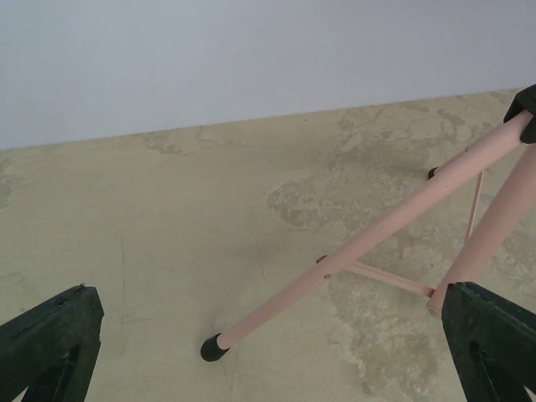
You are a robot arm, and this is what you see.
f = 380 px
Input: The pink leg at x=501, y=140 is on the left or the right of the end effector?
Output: right
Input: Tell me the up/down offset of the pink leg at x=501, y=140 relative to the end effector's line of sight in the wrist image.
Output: up by 6 mm
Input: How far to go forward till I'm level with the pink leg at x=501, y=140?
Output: 106 mm
